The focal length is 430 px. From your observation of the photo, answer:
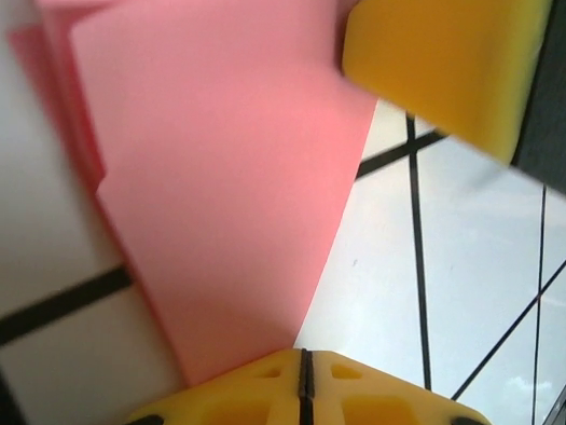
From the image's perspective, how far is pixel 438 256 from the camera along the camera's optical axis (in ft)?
0.430

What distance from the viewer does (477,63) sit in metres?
0.064

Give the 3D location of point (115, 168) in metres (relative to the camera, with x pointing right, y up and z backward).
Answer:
(-0.025, 0.006, -0.064)

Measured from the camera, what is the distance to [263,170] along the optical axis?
8.1 cm

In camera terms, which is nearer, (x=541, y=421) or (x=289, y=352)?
(x=289, y=352)

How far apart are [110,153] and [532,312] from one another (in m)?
0.209

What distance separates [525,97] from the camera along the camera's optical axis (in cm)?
6.1

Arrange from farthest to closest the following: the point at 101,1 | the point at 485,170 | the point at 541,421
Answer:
the point at 541,421 > the point at 485,170 > the point at 101,1

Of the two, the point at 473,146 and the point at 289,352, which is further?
the point at 289,352

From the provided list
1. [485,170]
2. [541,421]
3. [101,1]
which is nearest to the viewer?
[101,1]

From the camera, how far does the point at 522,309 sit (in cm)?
19.1

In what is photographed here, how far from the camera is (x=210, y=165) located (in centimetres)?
7.3

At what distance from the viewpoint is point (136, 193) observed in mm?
66

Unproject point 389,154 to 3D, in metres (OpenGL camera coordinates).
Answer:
(0.027, 0.015, -0.107)

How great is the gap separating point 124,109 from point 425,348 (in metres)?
0.116

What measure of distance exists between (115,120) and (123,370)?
40 mm

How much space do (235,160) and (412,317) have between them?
8.1 cm

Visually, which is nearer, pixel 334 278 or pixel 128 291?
pixel 128 291

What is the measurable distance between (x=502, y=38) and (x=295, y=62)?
0.119 feet

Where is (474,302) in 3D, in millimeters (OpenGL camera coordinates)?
(71, -33, -155)

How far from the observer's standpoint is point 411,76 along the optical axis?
7.4cm

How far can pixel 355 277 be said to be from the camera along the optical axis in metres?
0.106

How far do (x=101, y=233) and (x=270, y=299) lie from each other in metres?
0.037
